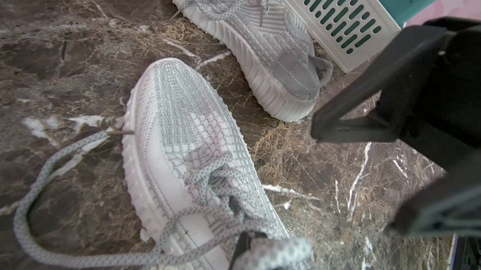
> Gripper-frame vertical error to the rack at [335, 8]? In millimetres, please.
Up by 115 millimetres.
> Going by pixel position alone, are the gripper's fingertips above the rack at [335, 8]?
No.
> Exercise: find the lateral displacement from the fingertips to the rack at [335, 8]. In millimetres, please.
Right by 116 millimetres.
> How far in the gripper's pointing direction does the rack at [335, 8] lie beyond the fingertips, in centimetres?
25.2 centimetres.
